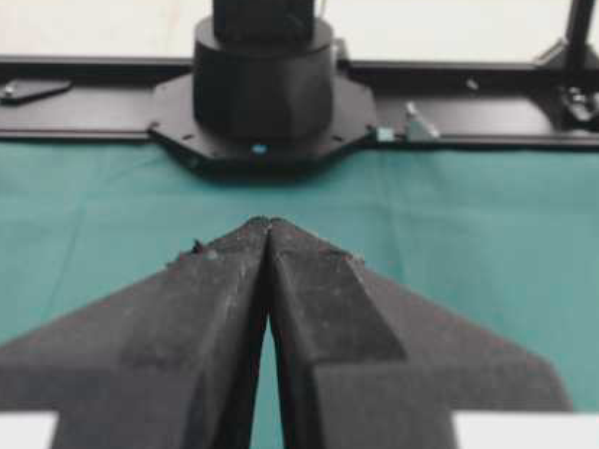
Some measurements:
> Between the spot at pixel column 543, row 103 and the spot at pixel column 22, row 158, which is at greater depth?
the spot at pixel column 543, row 103
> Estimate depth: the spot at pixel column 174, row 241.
around 59.6 cm
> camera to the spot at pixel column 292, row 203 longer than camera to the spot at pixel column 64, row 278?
yes
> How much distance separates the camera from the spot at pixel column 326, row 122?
around 70.8 cm
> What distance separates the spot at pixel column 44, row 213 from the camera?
around 60.8 cm
